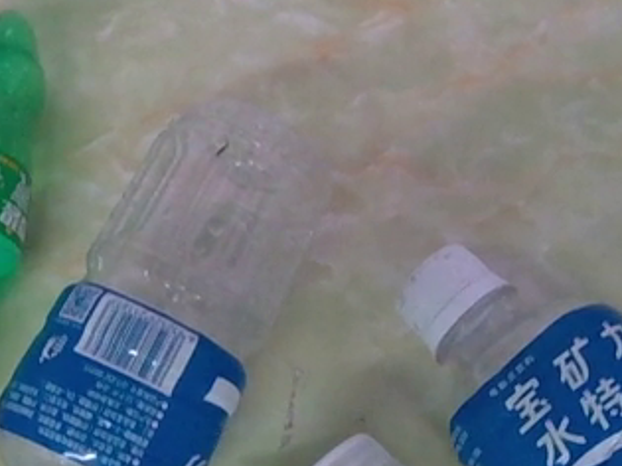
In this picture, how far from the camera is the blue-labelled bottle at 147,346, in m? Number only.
0.213
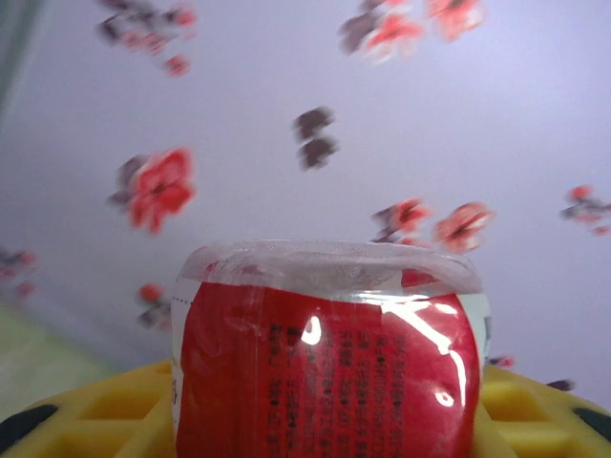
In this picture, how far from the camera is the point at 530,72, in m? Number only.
0.379
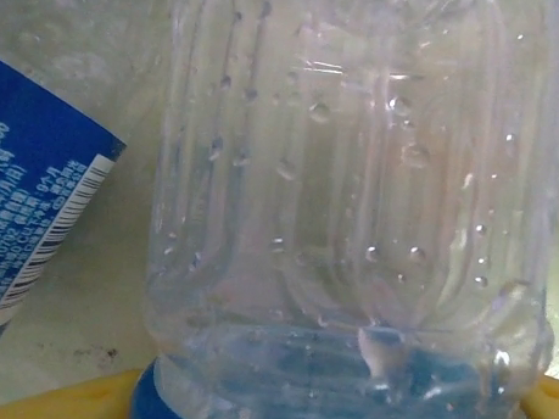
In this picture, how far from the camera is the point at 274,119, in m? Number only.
0.111
